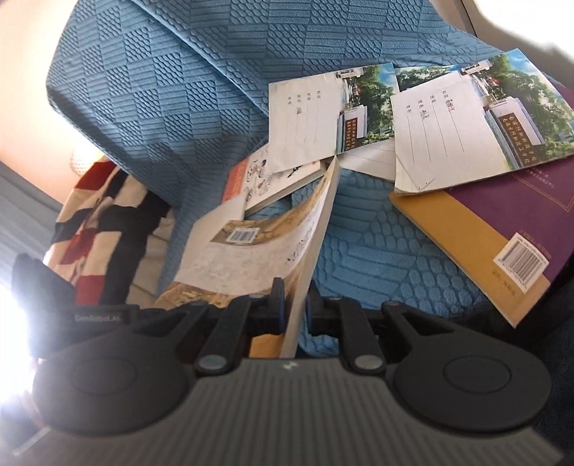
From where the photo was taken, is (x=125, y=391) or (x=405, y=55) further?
(x=405, y=55)

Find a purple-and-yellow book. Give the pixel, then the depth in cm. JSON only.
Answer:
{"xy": [502, 233], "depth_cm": 14.9}

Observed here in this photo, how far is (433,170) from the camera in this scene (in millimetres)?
218

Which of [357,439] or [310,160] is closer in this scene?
[357,439]

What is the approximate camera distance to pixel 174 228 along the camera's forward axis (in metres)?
0.598

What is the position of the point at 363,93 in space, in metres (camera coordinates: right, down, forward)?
(0.100, -0.188, 0.327)

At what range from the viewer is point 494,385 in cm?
4.0

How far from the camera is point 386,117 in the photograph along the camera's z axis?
29.0 cm

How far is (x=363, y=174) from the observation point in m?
0.279

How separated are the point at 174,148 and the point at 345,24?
41.0 centimetres

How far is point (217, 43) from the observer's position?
329 millimetres

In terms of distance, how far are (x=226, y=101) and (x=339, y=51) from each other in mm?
211

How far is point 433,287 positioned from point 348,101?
0.900 feet

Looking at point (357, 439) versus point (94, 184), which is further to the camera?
point (94, 184)

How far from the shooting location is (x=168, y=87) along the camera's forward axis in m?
0.402

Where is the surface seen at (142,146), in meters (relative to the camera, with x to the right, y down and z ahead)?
(-0.333, -0.184, 0.507)

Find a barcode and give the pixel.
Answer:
(243, 235)

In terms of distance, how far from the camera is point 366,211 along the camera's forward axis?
0.253 meters

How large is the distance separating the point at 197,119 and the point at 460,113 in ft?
1.436
